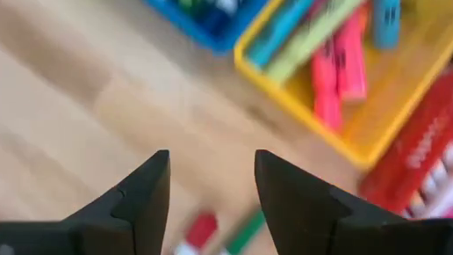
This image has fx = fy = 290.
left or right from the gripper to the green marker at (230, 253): Right.
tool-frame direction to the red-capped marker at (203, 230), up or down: Down.
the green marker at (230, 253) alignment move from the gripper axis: Right: 2.4 cm / down: 12.3 cm.
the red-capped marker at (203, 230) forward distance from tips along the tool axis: 7.0 cm.
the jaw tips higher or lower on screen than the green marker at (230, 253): Higher.
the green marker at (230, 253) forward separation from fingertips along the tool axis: 7.0 cm.
